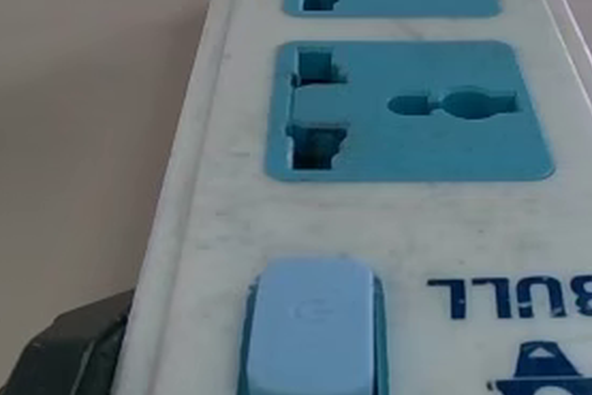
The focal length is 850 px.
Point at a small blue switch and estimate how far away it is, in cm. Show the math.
Location: (310, 366)
Endpoints: (246, 345), (377, 345)
Apparent size = 377 − 246 = 131 px
True size ≈ 1.1 cm
Distance = focal length × true size ÷ apparent size = 850 × 1.1 ÷ 131 = 7.1 cm
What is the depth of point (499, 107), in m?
0.11
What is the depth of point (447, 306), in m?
0.08
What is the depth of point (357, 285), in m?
0.08
